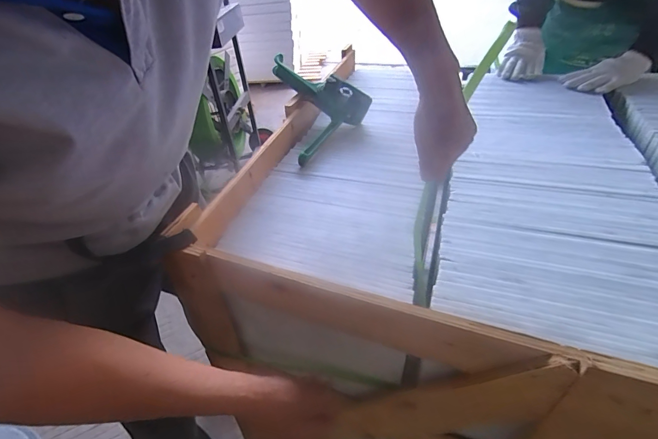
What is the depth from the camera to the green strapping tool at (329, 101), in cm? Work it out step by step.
Edge pixels: (278, 53), (308, 162)
True size across the view: about 25.8 cm
Apparent size = sqrt((308 - 278)^2 + (162 - 53)^2) = 113 px
Focal length: about 360 px
Distance from the camera = focal length * true size / apparent size = 360 * 25.8 / 113 = 82.2 cm
